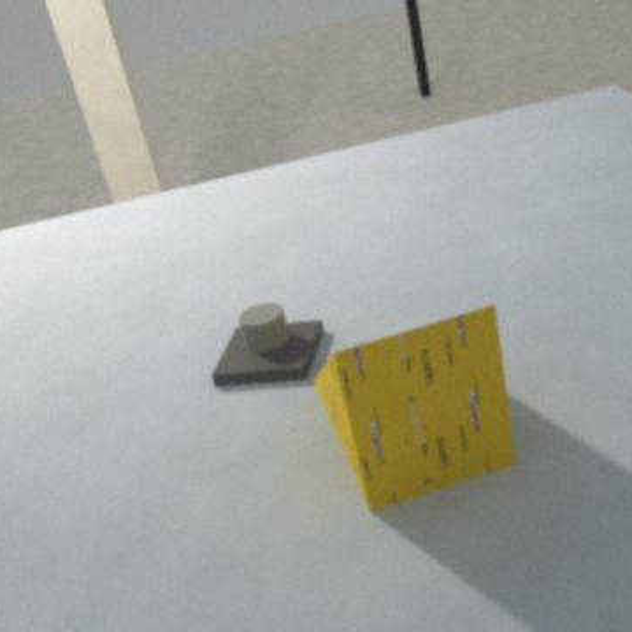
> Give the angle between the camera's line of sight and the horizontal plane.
27 deg.
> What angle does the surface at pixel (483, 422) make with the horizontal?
90 deg.
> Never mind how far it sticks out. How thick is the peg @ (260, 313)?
3 centimetres.
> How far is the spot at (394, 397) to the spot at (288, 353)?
19 centimetres.
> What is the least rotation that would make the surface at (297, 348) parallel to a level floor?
1 deg.
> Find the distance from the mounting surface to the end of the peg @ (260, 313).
2 centimetres.
